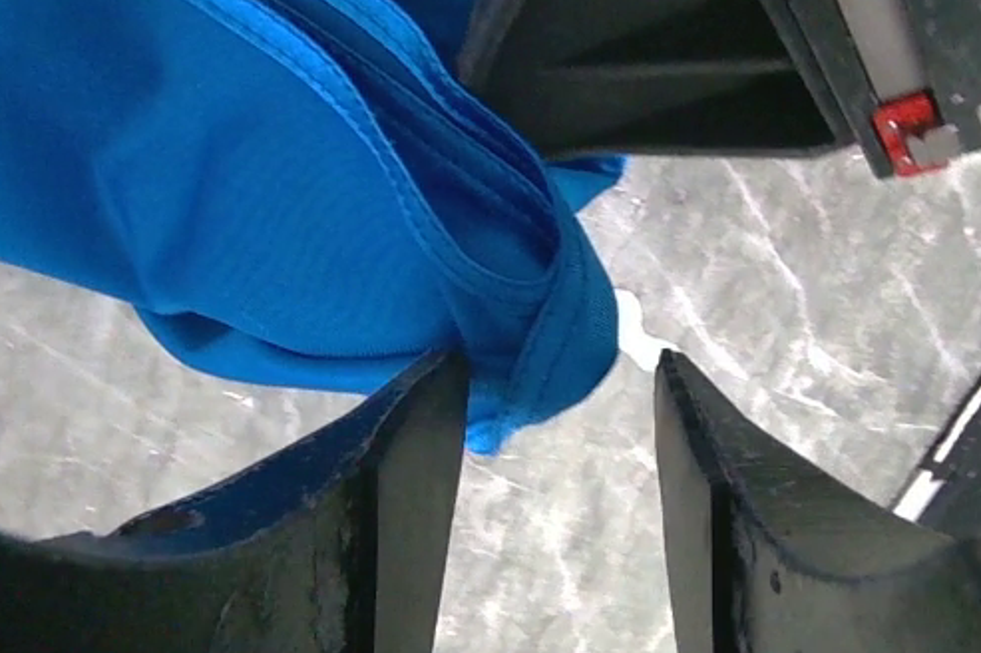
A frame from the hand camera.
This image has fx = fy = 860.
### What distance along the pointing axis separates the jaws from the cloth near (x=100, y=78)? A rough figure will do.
5 cm

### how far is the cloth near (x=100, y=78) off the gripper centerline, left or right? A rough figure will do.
9 cm to the left

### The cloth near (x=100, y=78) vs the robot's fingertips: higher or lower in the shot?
higher

